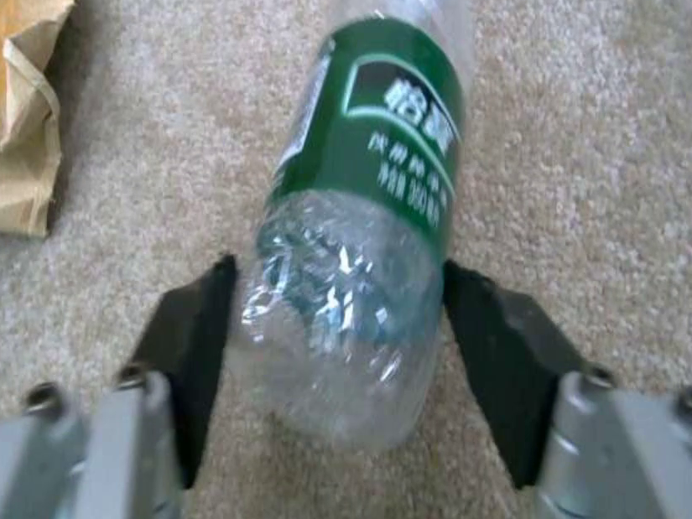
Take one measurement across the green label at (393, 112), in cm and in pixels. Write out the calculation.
Real size ≈ 4.9 cm
Opposite edges: (366, 197), (420, 30)
Apparent size = √((420 - 366)² + (197 - 30)²) = 176 px
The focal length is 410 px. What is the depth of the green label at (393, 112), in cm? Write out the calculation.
Distance = focal length · real size / apparent size = 410 · 4.9 / 176 = 11.4 cm
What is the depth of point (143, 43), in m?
0.26
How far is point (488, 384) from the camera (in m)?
0.10
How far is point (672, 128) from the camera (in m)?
0.16
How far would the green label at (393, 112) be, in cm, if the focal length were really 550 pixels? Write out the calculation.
Distance = focal length · real size / apparent size = 550 · 4.9 / 176 = 15.3 cm
